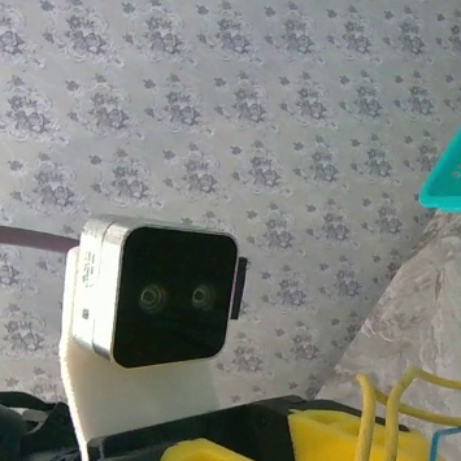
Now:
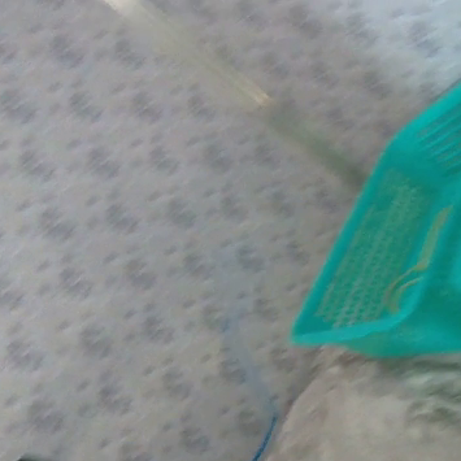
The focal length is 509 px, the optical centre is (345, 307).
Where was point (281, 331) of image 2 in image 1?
[393, 189]
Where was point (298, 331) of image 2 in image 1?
[430, 192]
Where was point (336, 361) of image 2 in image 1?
[457, 230]
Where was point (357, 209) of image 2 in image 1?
out of view
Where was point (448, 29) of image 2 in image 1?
out of view
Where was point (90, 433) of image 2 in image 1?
hidden
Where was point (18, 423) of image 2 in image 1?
hidden
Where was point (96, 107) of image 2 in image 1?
out of view
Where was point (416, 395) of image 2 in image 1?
out of view
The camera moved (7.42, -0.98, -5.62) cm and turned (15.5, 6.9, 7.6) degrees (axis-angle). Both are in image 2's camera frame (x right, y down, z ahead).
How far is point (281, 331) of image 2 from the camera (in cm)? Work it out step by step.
Match in image 1: (393, 189)
Lens distortion: small
Corrected for the turn = (393, 189) rotated by (-15.5, -6.9, -7.6) degrees = (324, 328)
Shift in x = 324 - 281 = 43 px
Pixels from centre = 324 - 345 = -21 px
Depth = (focal length * move right - pixels from centre * move ahead) / shift = (509 * 7.42 - (-21) * (-5.62)) / 43 = (3776.78 - 118.02) / 43 = 3658.76 / 43 = 85.1 cm
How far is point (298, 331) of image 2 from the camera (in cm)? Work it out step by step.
Match in image 1: (430, 192)
Lens distortion: small
Corrected for the turn = (430, 192) rotated by (-15.5, -6.9, -7.6) degrees = (360, 326)
Shift in x = 360 - 298 = 62 px
Pixels from centre = 360 - 345 = 15 px
Depth = (focal length * move right - pixels from centre * move ahead) / shift = (509 * 7.42 - 15 * (-5.62)) / 62 = (3776.78 - (-84.3)) / 62 = 3861.08 / 62 = 62.3 cm
